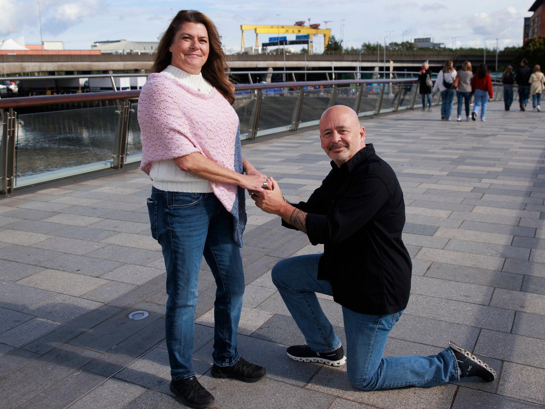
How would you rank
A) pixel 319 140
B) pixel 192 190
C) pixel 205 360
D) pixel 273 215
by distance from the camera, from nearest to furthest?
pixel 192 190 < pixel 205 360 < pixel 273 215 < pixel 319 140

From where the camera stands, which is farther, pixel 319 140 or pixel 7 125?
pixel 319 140

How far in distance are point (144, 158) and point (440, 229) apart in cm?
337

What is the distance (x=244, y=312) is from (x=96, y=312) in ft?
2.90

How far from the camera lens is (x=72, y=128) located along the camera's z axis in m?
7.63

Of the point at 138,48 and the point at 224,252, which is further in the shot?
the point at 138,48

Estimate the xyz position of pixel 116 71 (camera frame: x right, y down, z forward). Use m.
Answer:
(-14.09, -12.07, 51.70)

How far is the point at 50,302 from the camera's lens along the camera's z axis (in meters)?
3.57

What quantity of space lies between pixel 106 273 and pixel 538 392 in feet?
9.41

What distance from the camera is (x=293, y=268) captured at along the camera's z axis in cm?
265

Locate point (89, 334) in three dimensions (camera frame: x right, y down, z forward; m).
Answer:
(-1.00, 0.71, 3.12)

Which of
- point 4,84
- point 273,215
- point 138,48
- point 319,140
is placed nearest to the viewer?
point 273,215

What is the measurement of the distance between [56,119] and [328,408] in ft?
20.1

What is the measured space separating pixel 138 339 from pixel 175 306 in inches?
30.6

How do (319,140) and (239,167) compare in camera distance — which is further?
(319,140)

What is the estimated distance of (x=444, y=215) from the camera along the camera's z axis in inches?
215

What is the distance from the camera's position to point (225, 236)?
251 cm

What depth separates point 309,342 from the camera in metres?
2.73

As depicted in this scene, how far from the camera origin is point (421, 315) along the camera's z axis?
326cm

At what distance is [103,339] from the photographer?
3.07 m

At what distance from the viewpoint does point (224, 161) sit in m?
2.40

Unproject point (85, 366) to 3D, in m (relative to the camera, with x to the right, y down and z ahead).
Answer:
(-0.91, 0.79, 2.79)

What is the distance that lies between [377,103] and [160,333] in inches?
590
